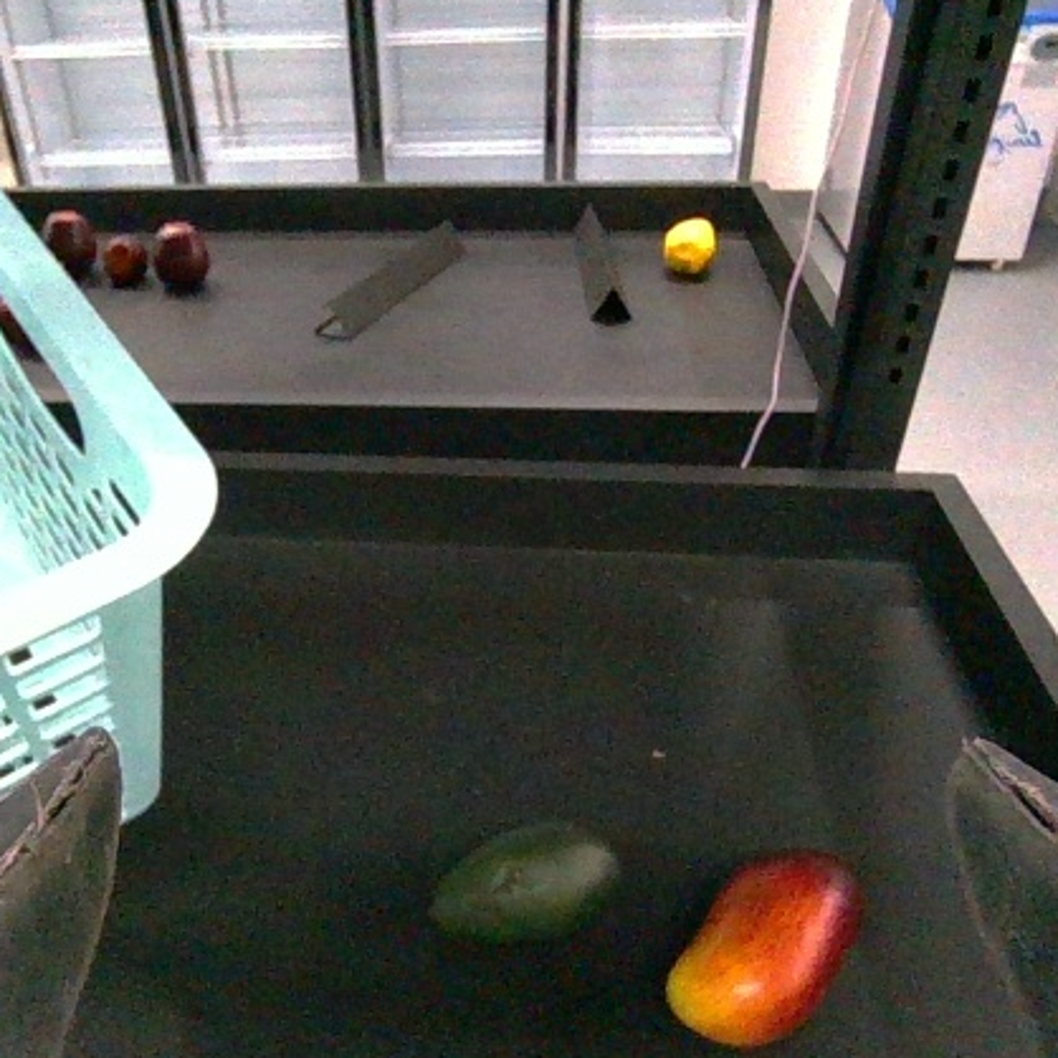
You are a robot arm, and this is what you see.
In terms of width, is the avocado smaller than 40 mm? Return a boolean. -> false
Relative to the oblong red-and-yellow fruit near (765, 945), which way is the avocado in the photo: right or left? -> left
